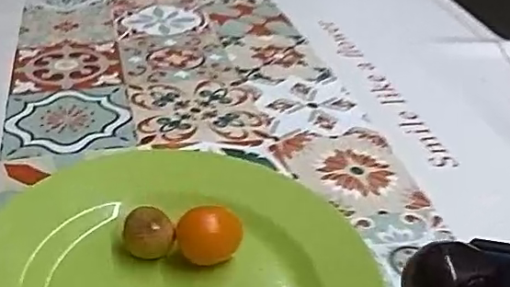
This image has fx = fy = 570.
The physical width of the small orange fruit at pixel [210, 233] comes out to 35 mm.
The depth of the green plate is 287 mm.
